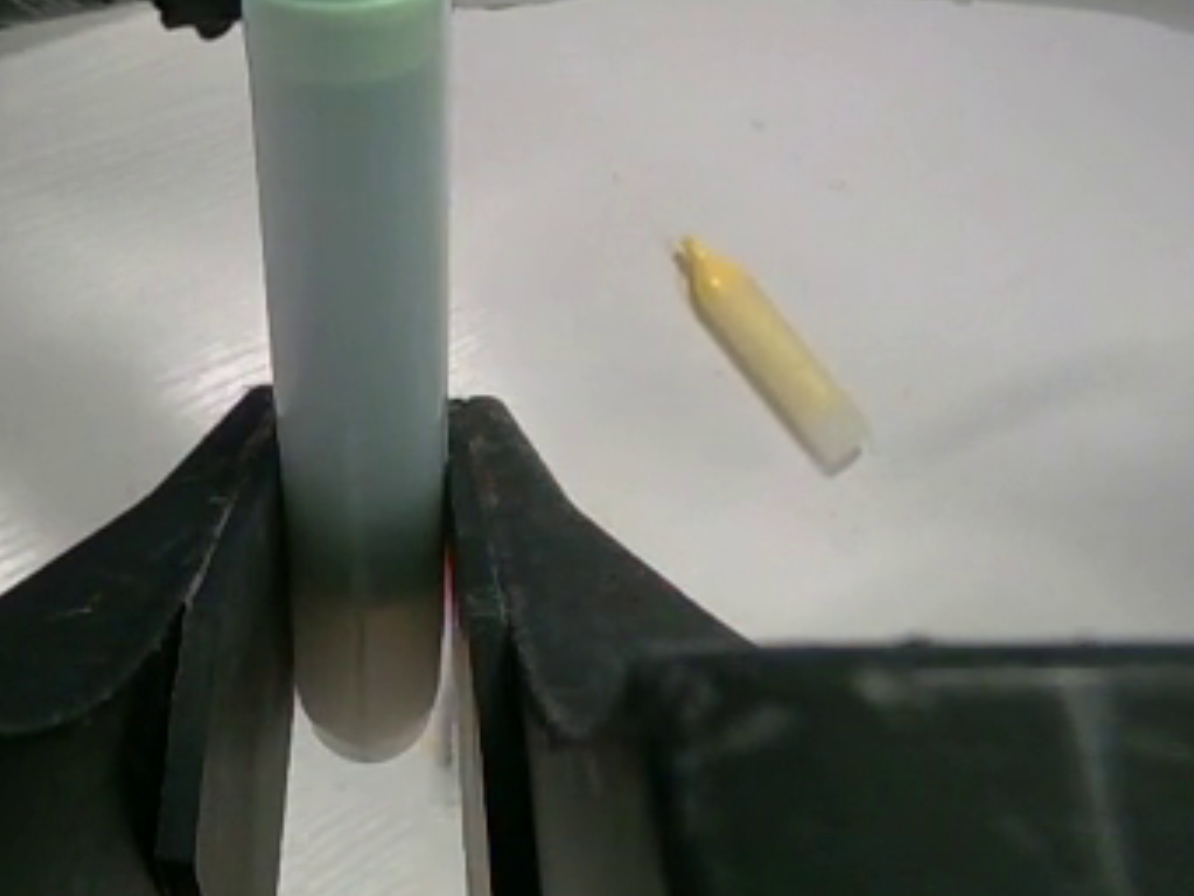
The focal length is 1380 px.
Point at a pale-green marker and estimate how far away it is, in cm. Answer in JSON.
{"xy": [351, 110], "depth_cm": 9.5}
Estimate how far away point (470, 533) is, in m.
0.101
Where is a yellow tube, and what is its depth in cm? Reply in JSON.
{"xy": [772, 358], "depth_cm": 52.0}
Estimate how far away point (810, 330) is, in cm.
54.5
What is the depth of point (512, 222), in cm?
53.0
